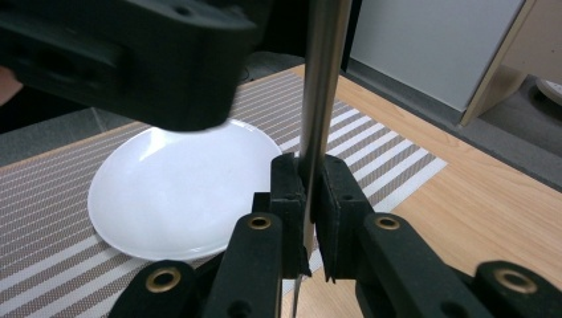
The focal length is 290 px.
### distance from the surface at x=92, y=272 to the surface at x=78, y=277?
about 0.4 in

### How much distance separates the camera from the surface at x=78, y=277?
about 9.4 in

### Does the surface at x=329, y=145 appear deeper in the image than the surface at x=92, y=272? Reply YES or NO.
YES

### depth of the surface at x=98, y=139
about 14.6 in

### What's the range from the camera to the surface at x=377, y=264?
about 2.4 in

